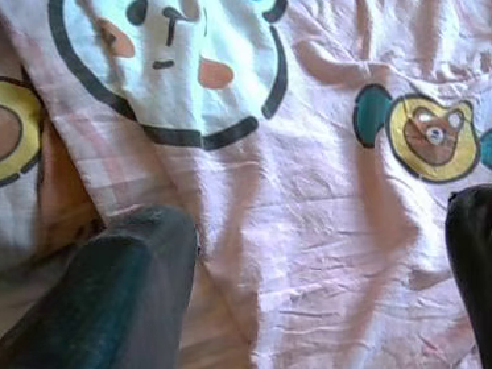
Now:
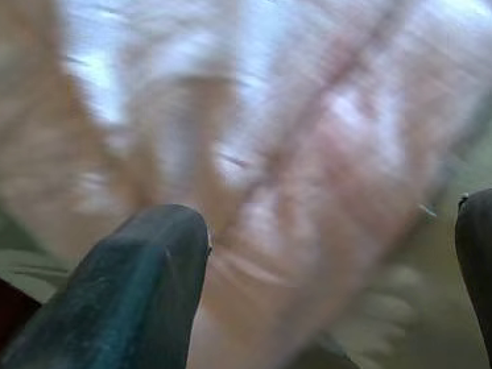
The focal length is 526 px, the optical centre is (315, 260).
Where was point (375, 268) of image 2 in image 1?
out of view
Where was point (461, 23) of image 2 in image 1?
out of view
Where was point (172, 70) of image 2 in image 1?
out of view
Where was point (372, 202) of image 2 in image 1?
out of view
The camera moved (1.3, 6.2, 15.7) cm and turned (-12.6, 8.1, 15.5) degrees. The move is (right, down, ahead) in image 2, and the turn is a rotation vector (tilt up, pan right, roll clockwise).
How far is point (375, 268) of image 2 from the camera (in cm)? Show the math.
In image 1: out of view, so can't triangulate
Depth ≈ 17.4 cm
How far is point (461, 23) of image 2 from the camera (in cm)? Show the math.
In image 1: out of view, so can't triangulate
Depth ≈ 16.4 cm
